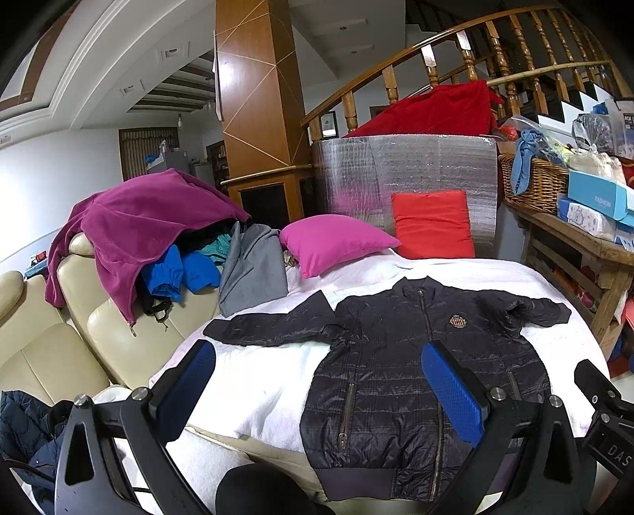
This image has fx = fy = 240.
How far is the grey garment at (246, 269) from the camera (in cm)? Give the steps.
Physical size ≈ 23.8 cm
Opposite edges: (223, 268), (285, 273)
Size in the image = √((285 − 223)² + (273 − 268)²) = 62 px
Distance from the camera = focal length × physical size / size in the image = 240 × 23.8 / 62 = 92.1 cm
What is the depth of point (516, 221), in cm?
101.6
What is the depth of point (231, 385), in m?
0.500
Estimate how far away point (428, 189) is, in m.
1.134
